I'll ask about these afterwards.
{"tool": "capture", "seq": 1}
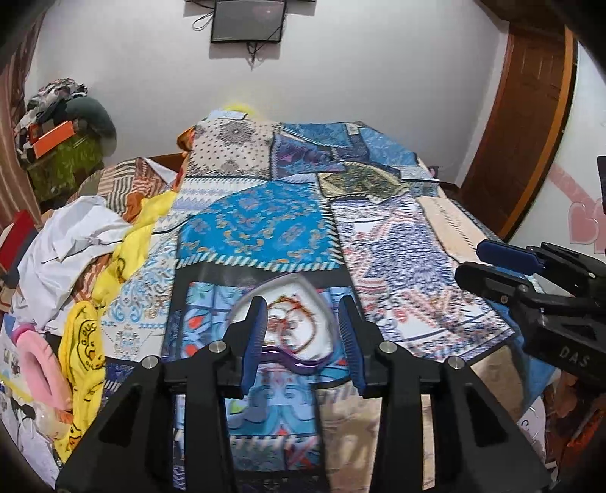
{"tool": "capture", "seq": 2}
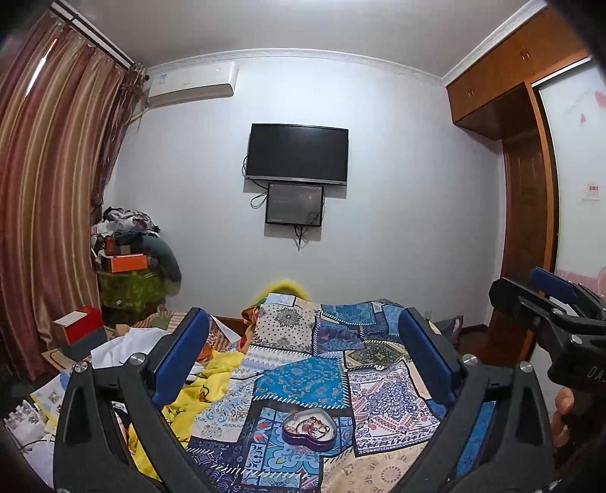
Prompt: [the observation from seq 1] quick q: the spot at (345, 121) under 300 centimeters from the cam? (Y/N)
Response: Y

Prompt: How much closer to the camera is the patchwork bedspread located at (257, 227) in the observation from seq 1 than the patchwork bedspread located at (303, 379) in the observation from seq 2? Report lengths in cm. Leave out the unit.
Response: 18.5

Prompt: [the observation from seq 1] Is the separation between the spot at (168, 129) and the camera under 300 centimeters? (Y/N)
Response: Y

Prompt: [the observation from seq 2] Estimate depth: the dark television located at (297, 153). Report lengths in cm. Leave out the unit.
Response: 158.9

